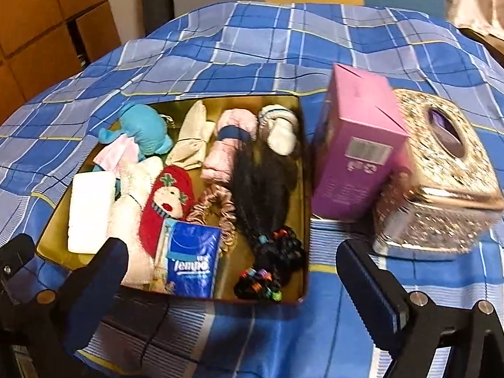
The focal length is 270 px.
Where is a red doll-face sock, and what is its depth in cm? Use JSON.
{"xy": [171, 199], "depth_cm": 26.6}
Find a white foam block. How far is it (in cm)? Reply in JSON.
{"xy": [92, 189], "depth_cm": 29.4}
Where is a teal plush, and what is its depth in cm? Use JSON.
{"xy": [141, 123], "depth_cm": 35.6}
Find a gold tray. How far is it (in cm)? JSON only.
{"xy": [53, 240], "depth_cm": 25.8}
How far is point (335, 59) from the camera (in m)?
0.59
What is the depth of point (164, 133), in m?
0.37
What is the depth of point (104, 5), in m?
1.21
